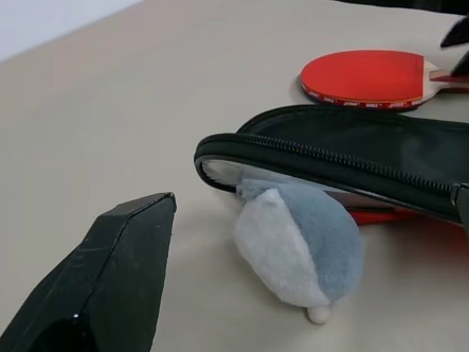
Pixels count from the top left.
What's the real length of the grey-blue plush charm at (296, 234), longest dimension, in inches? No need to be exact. 3
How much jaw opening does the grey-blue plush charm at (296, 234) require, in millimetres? 60
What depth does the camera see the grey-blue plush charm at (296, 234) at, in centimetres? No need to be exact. 22
